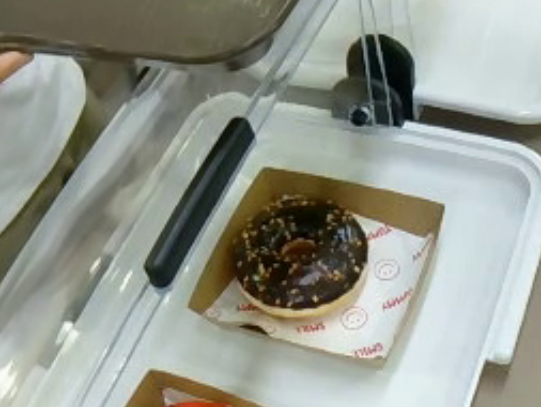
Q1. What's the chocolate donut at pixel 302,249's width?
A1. My estimate is 3.6 inches.

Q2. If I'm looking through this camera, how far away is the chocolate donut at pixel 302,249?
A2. Looks like 20.7 inches.

